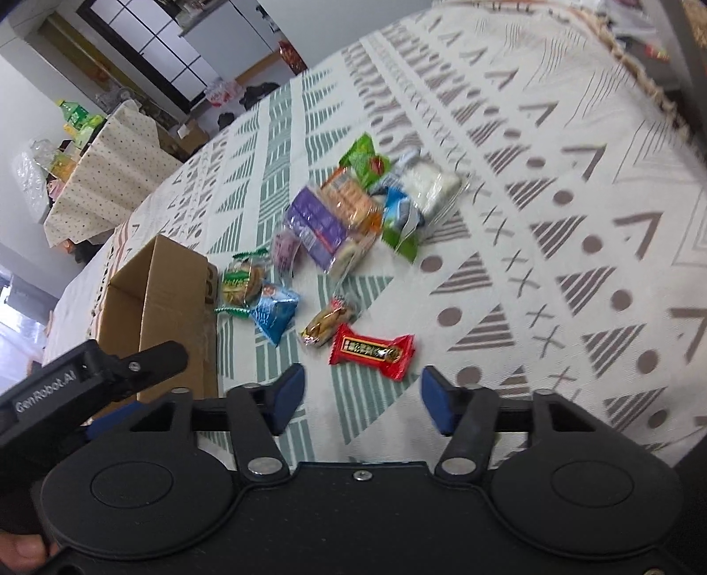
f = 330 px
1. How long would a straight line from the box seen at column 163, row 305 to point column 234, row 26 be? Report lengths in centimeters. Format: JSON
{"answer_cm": 263.7}
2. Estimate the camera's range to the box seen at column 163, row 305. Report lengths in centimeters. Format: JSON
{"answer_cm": 27.9}
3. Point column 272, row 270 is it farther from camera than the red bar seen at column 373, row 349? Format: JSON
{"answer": true}
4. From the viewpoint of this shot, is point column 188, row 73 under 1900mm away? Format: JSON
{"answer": false}
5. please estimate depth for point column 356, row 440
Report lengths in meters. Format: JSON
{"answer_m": 0.225}
